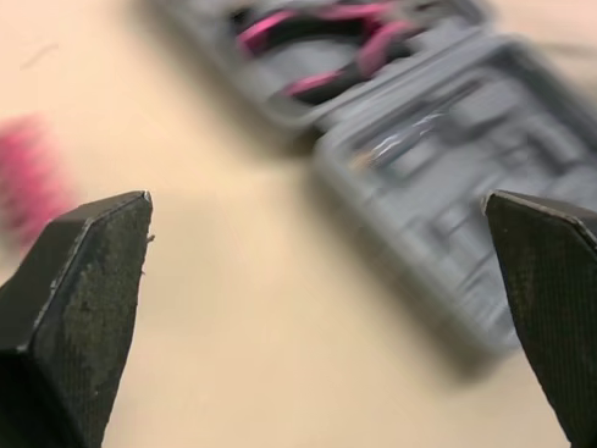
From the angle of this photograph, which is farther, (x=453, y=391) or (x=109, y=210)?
(x=453, y=391)

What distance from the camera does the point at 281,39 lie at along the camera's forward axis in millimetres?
252

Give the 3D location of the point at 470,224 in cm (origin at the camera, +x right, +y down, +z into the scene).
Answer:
(7.9, 0.0, 22.2)

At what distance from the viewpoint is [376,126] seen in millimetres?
238

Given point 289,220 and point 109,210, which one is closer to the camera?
point 109,210

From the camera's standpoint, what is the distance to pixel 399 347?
0.601ft

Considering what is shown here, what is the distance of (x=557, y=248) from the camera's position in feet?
0.240

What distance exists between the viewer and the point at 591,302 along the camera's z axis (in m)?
0.065

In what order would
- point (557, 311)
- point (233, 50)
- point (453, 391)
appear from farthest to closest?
point (233, 50), point (453, 391), point (557, 311)

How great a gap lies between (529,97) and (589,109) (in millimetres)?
36

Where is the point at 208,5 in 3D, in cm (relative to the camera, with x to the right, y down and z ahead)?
(-4.7, -11.2, 25.1)

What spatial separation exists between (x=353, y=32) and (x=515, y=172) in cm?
11.7

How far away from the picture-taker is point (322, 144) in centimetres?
22.0

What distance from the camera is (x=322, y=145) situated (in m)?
0.219

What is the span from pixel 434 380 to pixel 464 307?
0.032 metres

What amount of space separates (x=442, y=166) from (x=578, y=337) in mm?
177

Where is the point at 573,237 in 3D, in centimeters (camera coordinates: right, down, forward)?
(4.0, 0.2, 6.9)

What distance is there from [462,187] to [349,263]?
74mm

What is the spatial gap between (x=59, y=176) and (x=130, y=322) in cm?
11.9

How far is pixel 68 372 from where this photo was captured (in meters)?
0.060

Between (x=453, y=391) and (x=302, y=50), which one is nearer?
(x=453, y=391)

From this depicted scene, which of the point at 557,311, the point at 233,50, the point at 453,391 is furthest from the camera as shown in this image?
the point at 233,50

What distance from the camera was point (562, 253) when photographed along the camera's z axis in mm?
72
